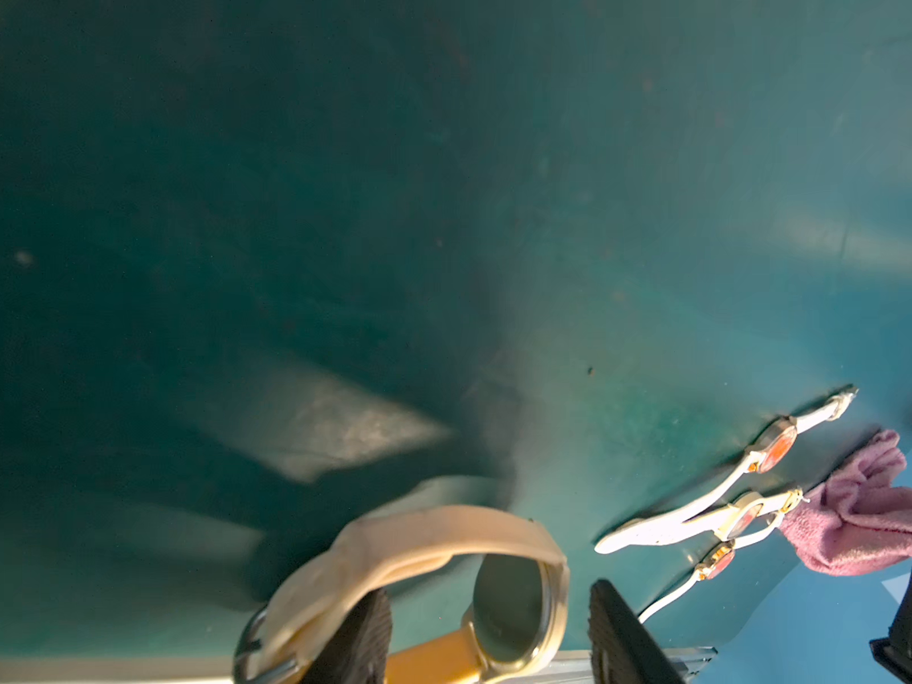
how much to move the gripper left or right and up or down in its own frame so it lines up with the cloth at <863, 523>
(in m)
Right: 0.293 meters / down: 0.145 meters.

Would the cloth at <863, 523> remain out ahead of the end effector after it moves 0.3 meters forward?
No.

